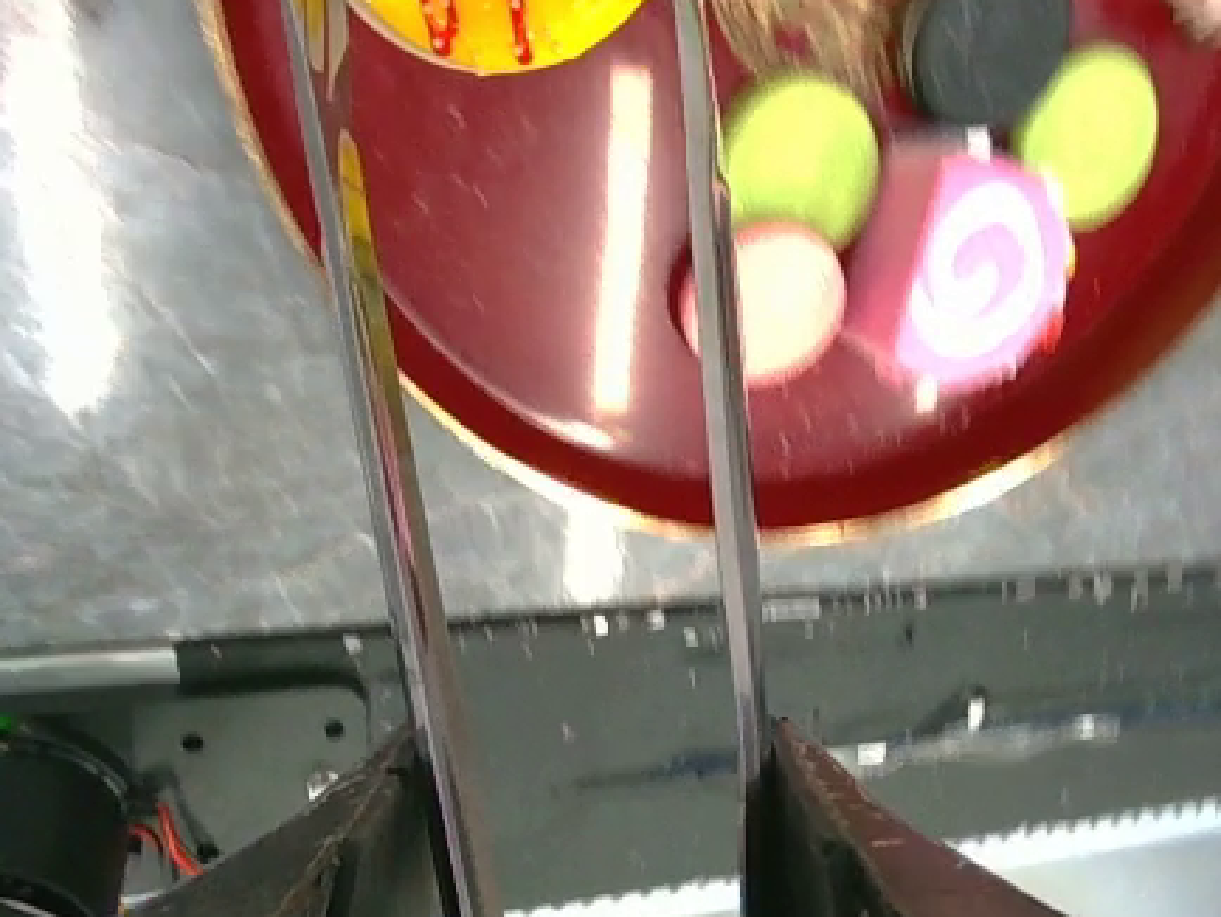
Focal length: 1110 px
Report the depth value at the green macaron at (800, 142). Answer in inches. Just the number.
11.1

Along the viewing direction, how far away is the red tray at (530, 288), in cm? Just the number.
28.9

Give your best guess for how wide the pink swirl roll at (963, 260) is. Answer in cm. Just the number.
5.7

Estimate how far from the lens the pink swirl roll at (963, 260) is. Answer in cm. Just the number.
28.0

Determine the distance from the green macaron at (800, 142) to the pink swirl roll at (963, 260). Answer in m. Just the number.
0.052

